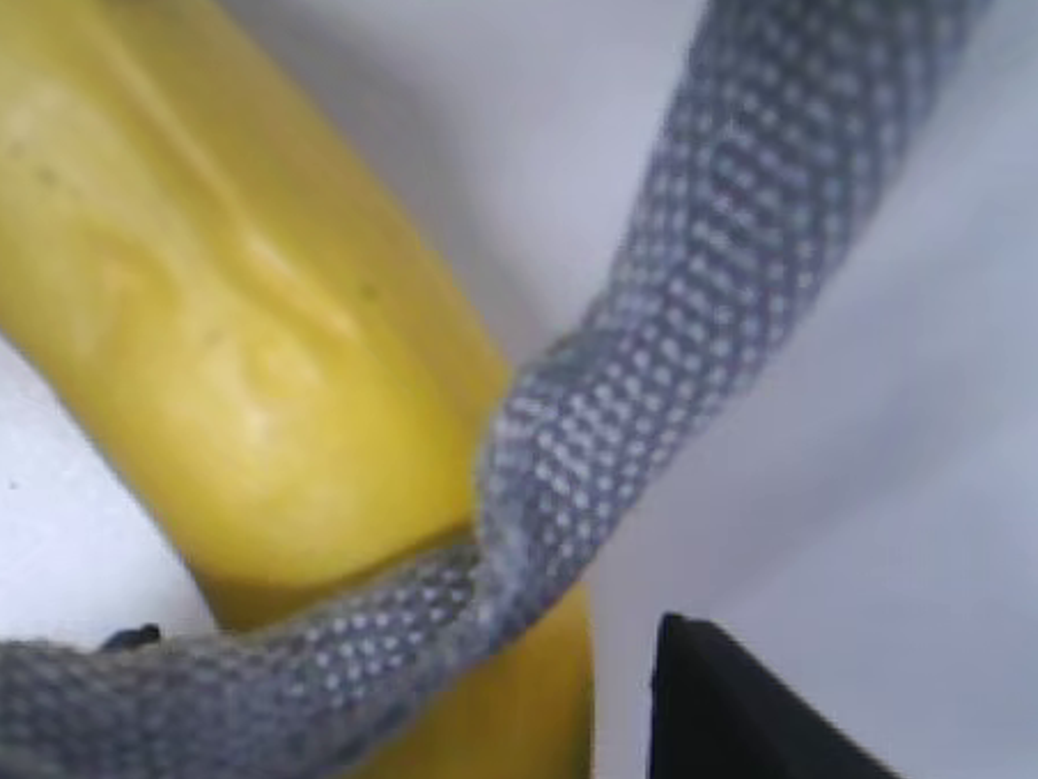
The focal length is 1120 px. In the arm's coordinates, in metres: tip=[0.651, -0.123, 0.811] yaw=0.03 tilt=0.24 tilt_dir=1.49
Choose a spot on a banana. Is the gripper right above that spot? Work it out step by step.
Banana: pixel (143, 203)
Going straight down, the gripper lands at: (410, 702)
Error right in the image ≈ -0.023 m
Error up in the image ≈ 0.051 m
Image right, in the arm's axes = (cos(yaw), sin(yaw)) = (cos(0.03), sin(0.03)) = (1.000, 0.030)
Image up, in the arm's axes = (-sin(yaw), cos(yaw)) = (-0.030, 1.000)
Move = error right × image right + error up × image up = -0.023 × (1.000, 0.030) + 0.051 × (-0.030, 1.000) = (-0.025, 0.050) m
Target = tip + move = (0.651, -0.123) + (-0.025, 0.050) = (0.626, -0.073) m
Length of the move = √((-0.025)² + 0.050²) = 0.056 m
Lined up (within 0.02 m)? 0.056 ≥ 0.02, so no
